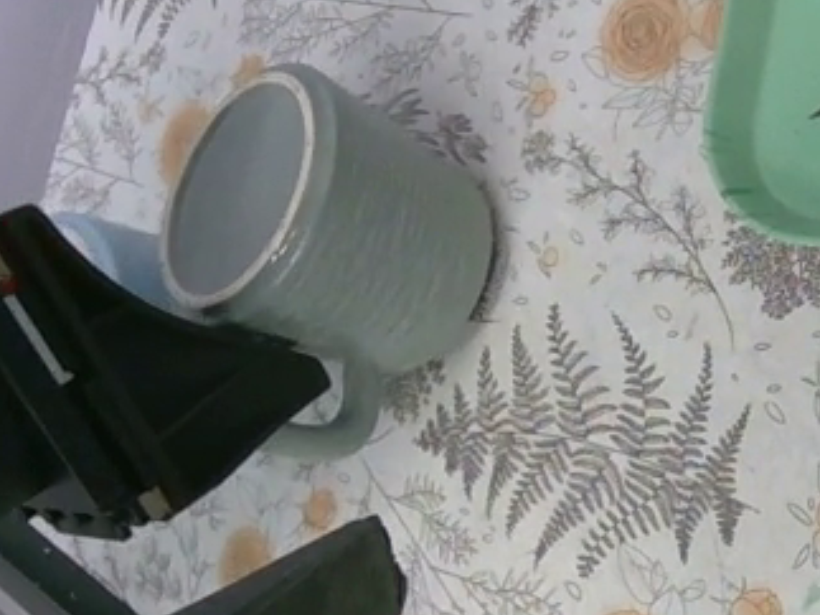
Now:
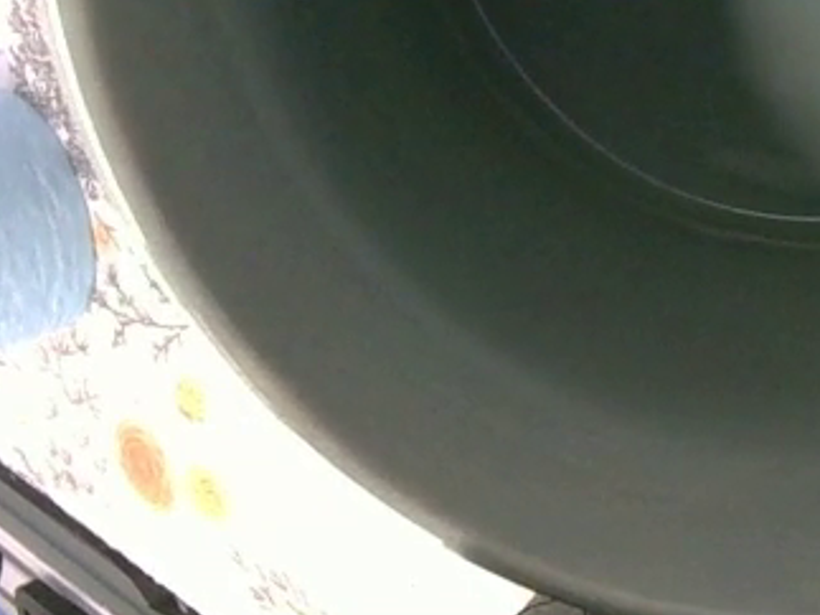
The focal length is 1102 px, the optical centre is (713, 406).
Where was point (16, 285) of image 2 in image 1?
hidden
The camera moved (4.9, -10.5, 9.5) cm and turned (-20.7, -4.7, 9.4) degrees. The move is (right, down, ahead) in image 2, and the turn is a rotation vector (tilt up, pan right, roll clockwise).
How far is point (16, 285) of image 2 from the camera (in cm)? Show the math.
Same point in image 1: hidden, so can't triangulate
Estimated depth ≈ 37.8 cm
